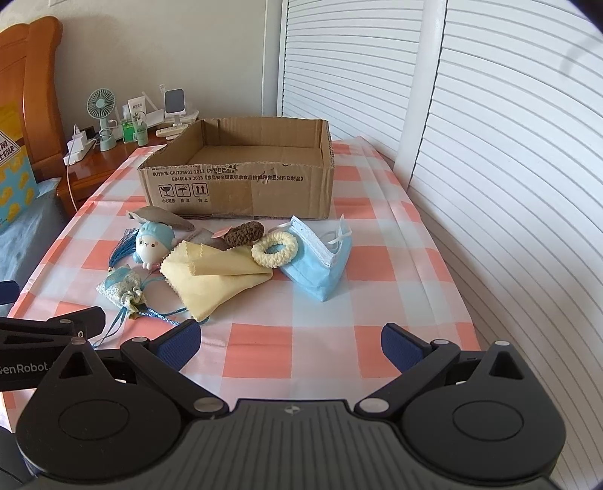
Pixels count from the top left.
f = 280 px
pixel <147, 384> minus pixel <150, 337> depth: -16.6 centimetres
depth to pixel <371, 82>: 54.0 centimetres
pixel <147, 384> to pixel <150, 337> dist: 19.4 centimetres
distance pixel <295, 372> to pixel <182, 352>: 13.0 centimetres
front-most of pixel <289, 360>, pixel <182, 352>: Pixel <182, 352>
